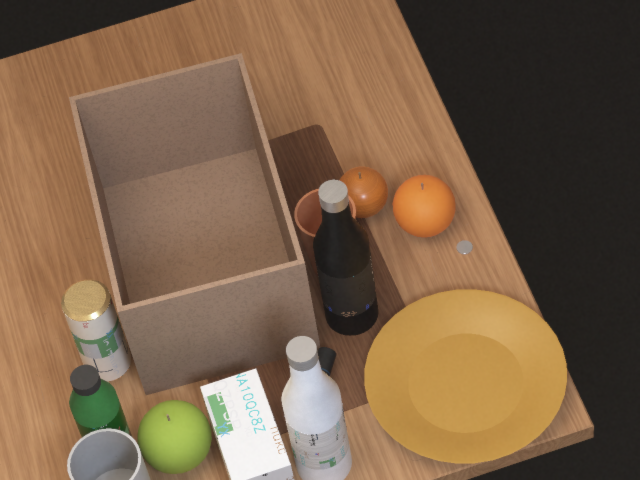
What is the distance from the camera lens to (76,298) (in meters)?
2.072

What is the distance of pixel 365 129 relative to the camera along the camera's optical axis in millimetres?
2335

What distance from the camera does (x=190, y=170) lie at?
232.0 centimetres

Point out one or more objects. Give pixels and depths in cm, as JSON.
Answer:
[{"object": "bottle", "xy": [344, 264], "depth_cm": 205.5}, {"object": "can", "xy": [96, 328], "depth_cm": 207.5}]

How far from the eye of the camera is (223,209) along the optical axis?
7.487ft

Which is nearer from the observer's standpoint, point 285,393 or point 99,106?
point 285,393

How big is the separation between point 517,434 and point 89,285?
48.1cm

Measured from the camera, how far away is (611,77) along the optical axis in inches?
132.85

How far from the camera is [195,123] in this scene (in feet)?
7.429

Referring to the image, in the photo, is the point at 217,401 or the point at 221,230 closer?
the point at 217,401

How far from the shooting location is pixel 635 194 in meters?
3.228

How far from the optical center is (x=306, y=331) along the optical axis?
2128mm

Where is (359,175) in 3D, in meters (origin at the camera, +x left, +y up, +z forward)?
(-0.045, 0.073, 2.218)

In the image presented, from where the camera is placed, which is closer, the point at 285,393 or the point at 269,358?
the point at 285,393

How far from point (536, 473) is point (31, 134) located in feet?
3.316

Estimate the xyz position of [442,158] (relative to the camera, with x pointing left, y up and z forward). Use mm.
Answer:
(-144, 96, 2299)

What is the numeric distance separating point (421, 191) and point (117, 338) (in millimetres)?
379

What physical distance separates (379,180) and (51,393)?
442 mm
